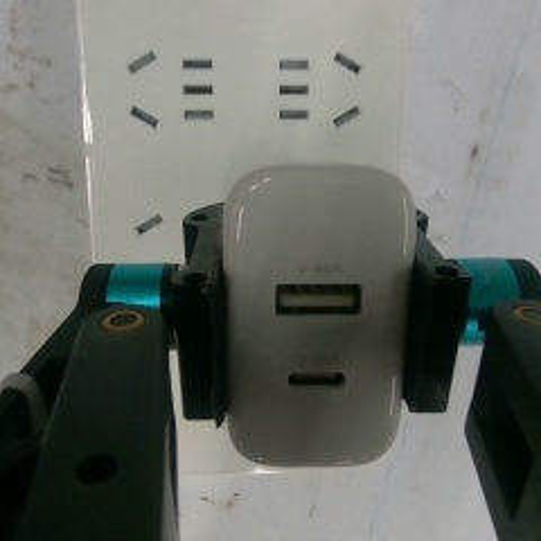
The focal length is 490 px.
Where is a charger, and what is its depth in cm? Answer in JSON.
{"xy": [318, 231], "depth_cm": 7.8}
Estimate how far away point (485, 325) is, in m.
0.077
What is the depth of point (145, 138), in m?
0.130
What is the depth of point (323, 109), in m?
0.132
